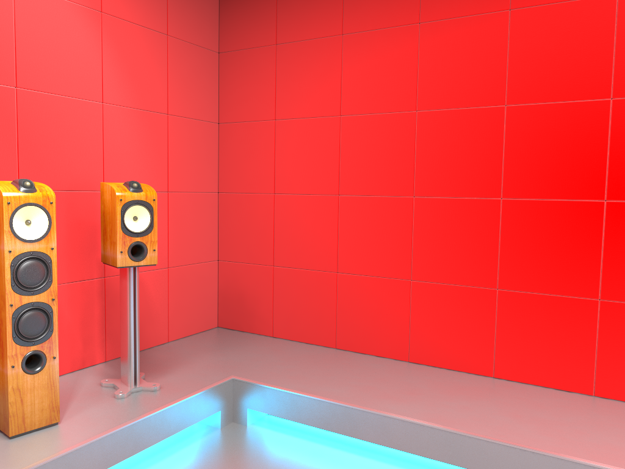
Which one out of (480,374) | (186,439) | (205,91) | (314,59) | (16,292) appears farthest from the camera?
(205,91)

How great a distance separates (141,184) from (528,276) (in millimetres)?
2095

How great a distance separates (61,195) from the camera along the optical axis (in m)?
2.88

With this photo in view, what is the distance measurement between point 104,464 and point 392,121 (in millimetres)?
2335

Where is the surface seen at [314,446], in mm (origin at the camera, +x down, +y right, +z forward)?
(1060, 11, 2712)

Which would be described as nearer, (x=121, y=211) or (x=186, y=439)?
(x=121, y=211)

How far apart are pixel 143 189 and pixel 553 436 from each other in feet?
7.16

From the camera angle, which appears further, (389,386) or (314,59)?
(314,59)

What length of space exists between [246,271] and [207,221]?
1.49 feet

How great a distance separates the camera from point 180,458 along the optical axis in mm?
2560

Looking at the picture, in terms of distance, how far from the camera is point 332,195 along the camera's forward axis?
11.4 feet

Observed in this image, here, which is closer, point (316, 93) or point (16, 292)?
point (16, 292)

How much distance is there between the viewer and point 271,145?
146 inches

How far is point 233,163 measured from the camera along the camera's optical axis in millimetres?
3877

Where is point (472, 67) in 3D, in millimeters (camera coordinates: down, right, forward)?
(-921, 881, 2987)

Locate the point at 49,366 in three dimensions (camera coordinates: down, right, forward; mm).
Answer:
(557, -1111, 2284)

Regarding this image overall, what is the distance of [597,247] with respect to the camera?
8.94 ft

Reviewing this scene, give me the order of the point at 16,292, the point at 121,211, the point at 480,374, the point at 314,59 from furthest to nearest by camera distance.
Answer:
the point at 314,59 → the point at 480,374 → the point at 121,211 → the point at 16,292

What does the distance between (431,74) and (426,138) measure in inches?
14.3

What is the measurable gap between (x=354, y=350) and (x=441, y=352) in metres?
0.57

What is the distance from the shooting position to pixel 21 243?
2168mm

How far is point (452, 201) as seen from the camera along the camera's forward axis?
3.09 m

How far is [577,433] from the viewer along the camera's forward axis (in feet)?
7.67
